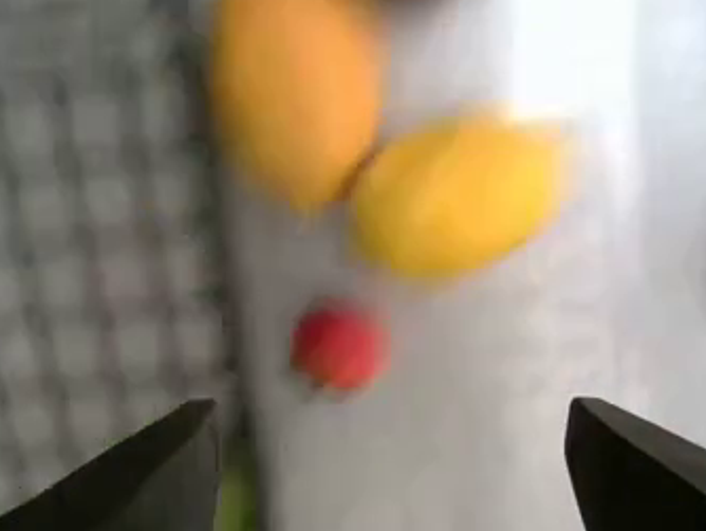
If pixel rows were numbered from the bottom of the photo upward, which of the small red tomato at [339, 345] or the yellow lemon would sit on a lower-numbered row?
=> The small red tomato
In top-left-origin pixel coordinates, is the y of the small red tomato at [339, 345] minus the y of the yellow lemon negative or positive?
=> Positive
If I tell someone standing where the camera is to look right of the small red tomato at [339, 345] to find the yellow lemon, is that correct advice?
=> Yes
For someone facing the camera, would it be right to tell them the small red tomato at [339, 345] is on their right compared to the yellow lemon?
=> Yes
